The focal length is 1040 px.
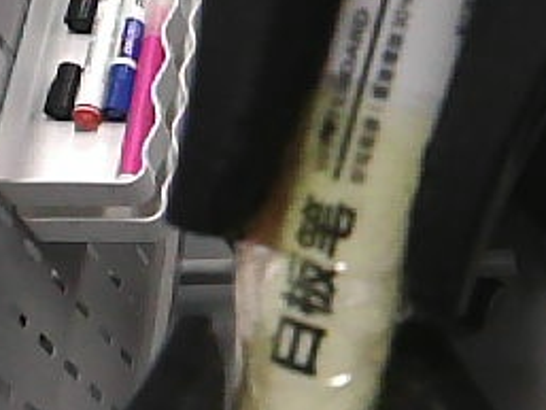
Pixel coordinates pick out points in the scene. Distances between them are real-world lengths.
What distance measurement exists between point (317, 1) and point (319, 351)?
3.6cm

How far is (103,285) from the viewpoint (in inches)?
28.83

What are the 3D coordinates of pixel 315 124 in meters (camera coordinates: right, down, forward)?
(0.004, -0.008, 0.103)

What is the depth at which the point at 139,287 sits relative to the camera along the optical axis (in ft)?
2.667

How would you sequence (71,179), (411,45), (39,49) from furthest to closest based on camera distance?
(39,49)
(71,179)
(411,45)

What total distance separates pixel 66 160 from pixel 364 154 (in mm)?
481

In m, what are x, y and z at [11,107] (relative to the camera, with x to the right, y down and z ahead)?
(-0.143, -0.054, 0.576)

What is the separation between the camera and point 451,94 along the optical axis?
10.1 centimetres

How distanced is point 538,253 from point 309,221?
1.176 metres

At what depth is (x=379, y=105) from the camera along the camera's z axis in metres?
0.104

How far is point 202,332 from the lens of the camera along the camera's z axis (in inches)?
4.33

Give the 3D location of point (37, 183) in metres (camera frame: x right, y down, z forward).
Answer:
(-0.121, -0.011, 0.545)

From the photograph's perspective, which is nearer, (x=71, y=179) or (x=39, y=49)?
(x=71, y=179)

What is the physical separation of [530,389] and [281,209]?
1.112m

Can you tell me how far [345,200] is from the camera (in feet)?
0.349

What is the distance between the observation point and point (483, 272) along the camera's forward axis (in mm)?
1164

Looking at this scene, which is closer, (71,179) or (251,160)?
(251,160)

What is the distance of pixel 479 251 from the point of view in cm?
10.6

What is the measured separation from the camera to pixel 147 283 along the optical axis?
32.50 inches

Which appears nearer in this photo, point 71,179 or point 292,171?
point 292,171

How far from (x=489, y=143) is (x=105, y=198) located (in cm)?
47.0

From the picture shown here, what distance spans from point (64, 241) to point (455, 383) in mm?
523

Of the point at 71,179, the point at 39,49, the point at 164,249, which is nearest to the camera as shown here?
the point at 71,179
